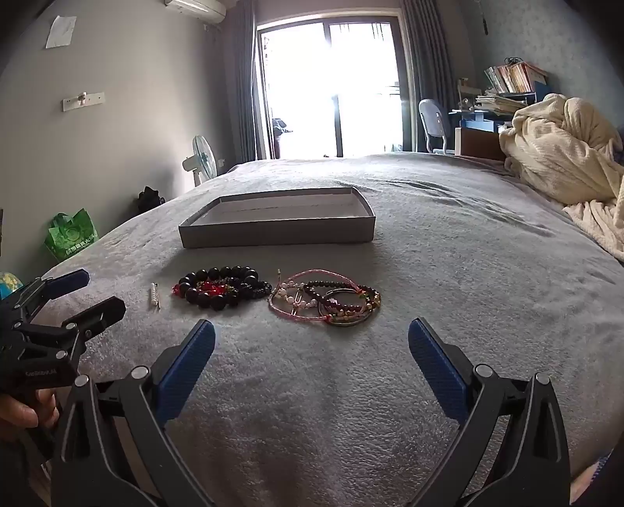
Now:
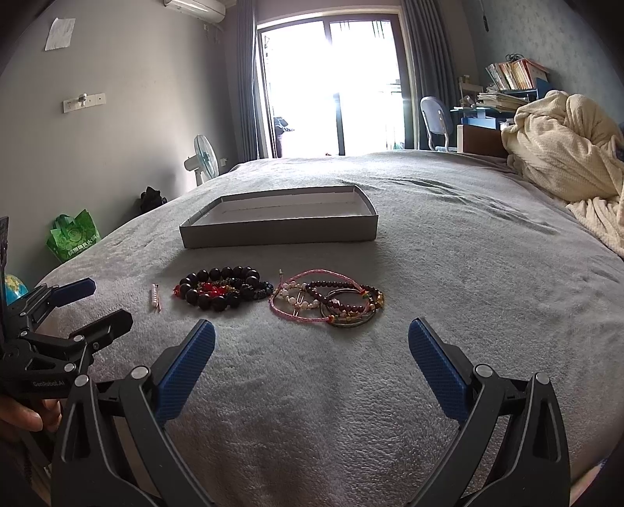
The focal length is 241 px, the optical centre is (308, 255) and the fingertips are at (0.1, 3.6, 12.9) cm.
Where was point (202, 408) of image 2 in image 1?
[202, 404]
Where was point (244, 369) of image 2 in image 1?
[243, 366]
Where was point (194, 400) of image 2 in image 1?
[193, 397]
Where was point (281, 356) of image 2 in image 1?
[279, 354]
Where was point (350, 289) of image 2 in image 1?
[347, 288]
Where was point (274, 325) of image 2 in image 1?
[273, 324]
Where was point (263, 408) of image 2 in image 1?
[262, 404]
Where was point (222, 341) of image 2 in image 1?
[221, 339]
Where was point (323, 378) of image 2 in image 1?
[320, 376]
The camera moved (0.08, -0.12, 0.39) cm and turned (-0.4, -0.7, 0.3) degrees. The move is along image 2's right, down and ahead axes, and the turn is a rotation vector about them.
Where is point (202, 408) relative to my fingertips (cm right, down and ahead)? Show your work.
Match in image 1: (202, 404)
Lens distortion: too large to triangulate
Depth by eye ≈ 11.1 cm
Right of the camera ≈ -6.3 cm
Down from the camera ≈ 9.0 cm
From the fingertips = (right, down, depth) − fingertips = (-6.3, 9.0, 11.1) − (0.1, 3.6, 12.9) = (-6.4, 5.4, -1.8) cm
Between the fingers? no
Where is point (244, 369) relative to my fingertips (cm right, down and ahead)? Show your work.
Match in image 1: (243, 366)
Lens distortion: too large to triangulate
Depth by eye ≈ 13.8 cm
Right of the camera ≈ -4.1 cm
Down from the camera ≈ 7.3 cm
From the fingertips = (right, down, depth) − fingertips = (-4.1, 7.3, 13.8) − (0.1, 3.6, 12.9) = (-4.2, 3.7, 0.9) cm
Between the fingers? no
